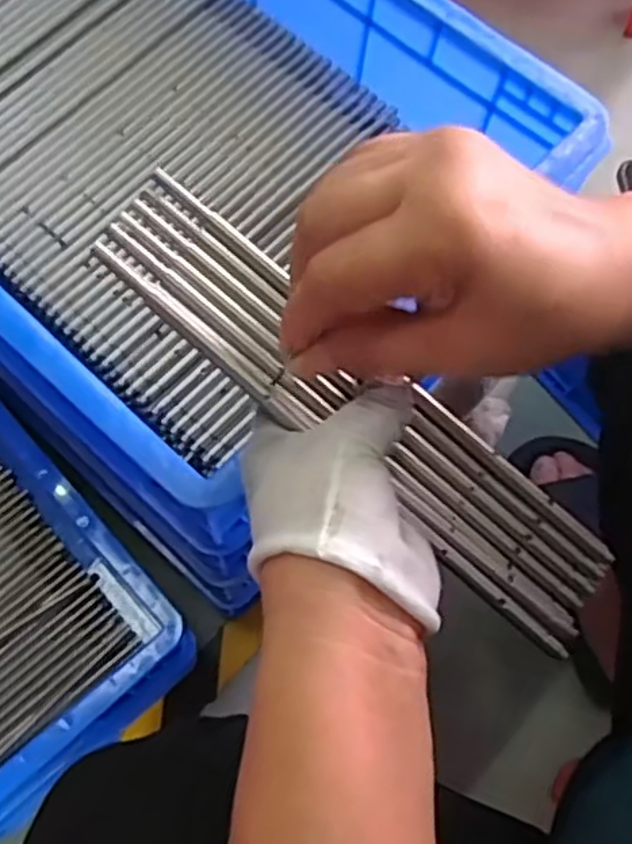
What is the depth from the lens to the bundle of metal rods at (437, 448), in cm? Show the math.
Edge pixels: (119, 212), (583, 607)
Real size across the view ≈ 25.1 cm
Size in the image = sqrt((583 - 119)^2 + (607 - 212)^2) = 609 px
Focal length ≈ 790 px
Distance = focal length * real size / size in the image = 790 * 25.1 / 609 = 32.6 cm
